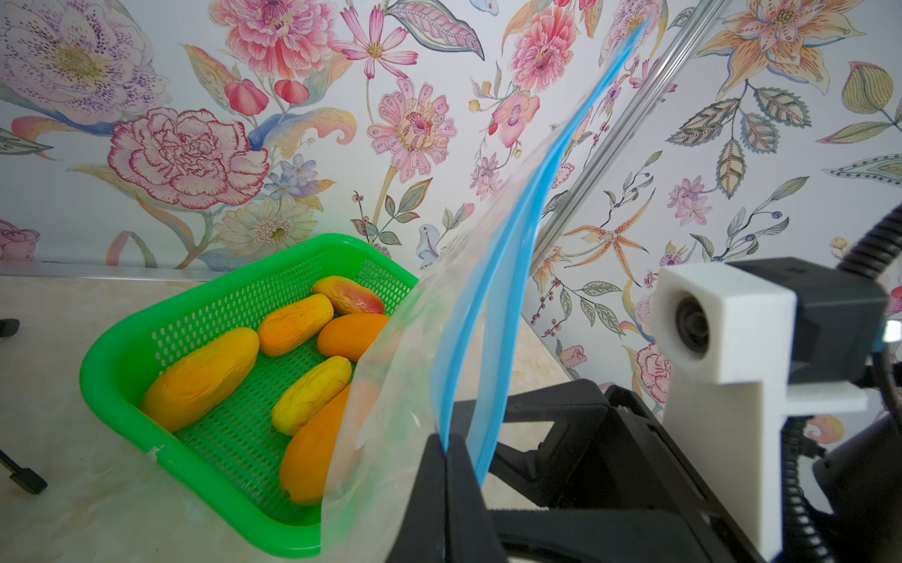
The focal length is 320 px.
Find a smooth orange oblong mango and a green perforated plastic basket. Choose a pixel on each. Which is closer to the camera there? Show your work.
Smooth orange oblong mango: at (349, 296), depth ≈ 49.2 cm
Green perforated plastic basket: at (223, 454), depth ≈ 31.6 cm
Compare the depths: 31.6 < 49.2
Answer: green perforated plastic basket
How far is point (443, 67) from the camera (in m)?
0.476
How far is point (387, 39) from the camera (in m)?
0.417
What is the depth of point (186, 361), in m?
0.308
